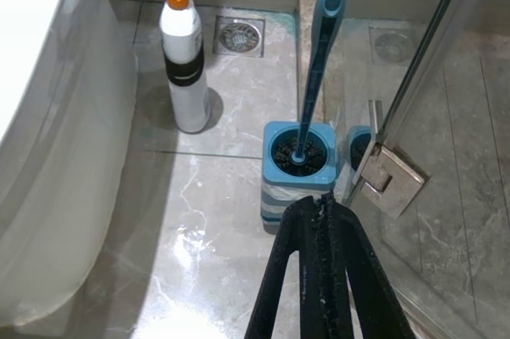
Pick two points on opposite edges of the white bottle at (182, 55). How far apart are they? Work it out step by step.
Actual span ≈ 5.7 cm
Edge pixels: (165, 58), (204, 52)
Span in pixels = √((204 − 165)² + (58 − 52)²) = 39 px
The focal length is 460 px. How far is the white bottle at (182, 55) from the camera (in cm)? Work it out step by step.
Distance from the camera = focal length × actual span ÷ span in pixels = 460 × 5.7 ÷ 39 = 67.2 cm
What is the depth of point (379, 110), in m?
0.47
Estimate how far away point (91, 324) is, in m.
0.70
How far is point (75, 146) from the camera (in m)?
0.59
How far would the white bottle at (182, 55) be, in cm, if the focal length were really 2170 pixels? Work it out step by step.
Distance from the camera = focal length × actual span ÷ span in pixels = 2170 × 5.7 ÷ 39 = 317.2 cm
